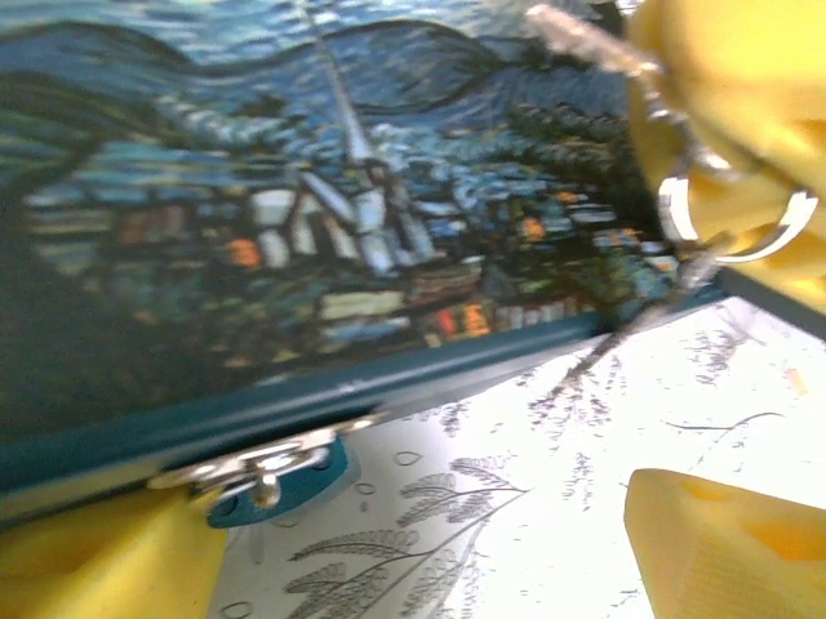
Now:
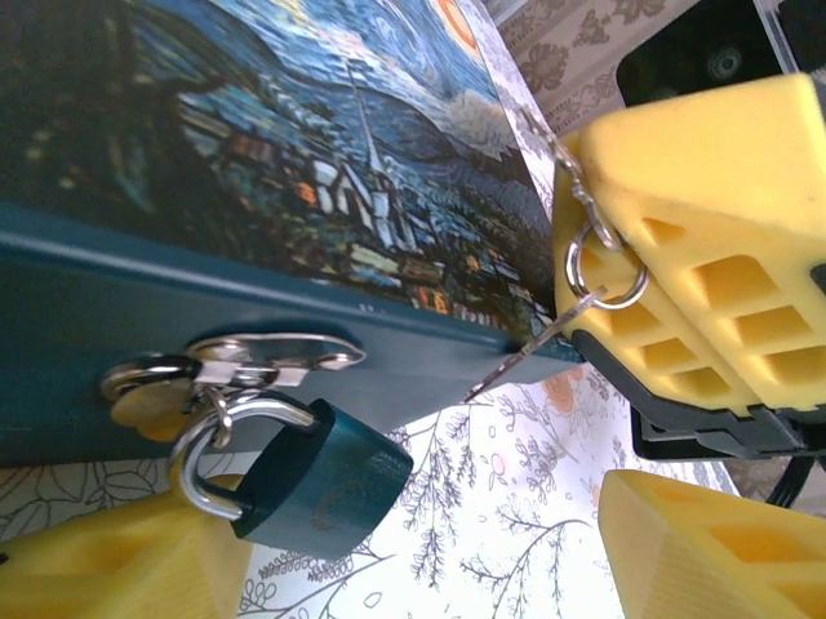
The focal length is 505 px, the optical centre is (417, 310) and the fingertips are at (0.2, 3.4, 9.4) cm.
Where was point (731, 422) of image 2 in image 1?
out of view
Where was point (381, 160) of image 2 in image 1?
[368, 138]
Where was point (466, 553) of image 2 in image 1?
[624, 472]
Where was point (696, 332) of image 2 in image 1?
out of view
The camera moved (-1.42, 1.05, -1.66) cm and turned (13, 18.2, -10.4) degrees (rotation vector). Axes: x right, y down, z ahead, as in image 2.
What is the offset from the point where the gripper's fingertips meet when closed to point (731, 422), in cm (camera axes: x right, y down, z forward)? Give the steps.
Match in image 1: out of view, so can't triangulate
Estimated depth ≈ 10.3 cm
Right of the camera = (x - centre x) * depth / focal length = (731 - 417) * 10.3 / 505 = 6.4 cm
Down from the camera = (y - centre y) * depth / focal length = (422 - 310) * 10.3 / 505 = 2.3 cm
From the fingertips = (right, down, depth) - fingertips = (6.4, 2.3, 10.3) - (0.2, 3.4, 9.4) = (6.2, -1.1, 0.9) cm
Between the fingers? no
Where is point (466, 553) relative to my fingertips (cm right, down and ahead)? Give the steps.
Match in image 1: (624, 472)
Lens distortion: small
Corrected for the turn = (624, 472) rotated by (-13, -18.2, 10.4) degrees = (422, 617)
Parallax in y = 617 - 553 = 64 px
Pixels from centre = 617 - 310 = 307 px
Depth = (focal length * move down - pixels from centre * move ahead) / parallax = (505 * 1.05 - 307 * (-1.66)) / 64 = (530.25 - (-509.62)) / 64 = 1039.87 / 64 = 16.2 cm
Right of the camera = (x - centre x) * depth / focal length = (466 - 417) * 16.2 / 505 = 1.6 cm
Down from the camera = (y - centre y) * depth / focal length = (553 - 310) * 16.2 / 505 = 7.8 cm
From the fingertips = (right, down, depth) - fingertips = (1.6, 7.8, 16.2) - (0.2, 3.4, 9.4) = (1.4, 4.4, 6.8) cm
Between the fingers? no
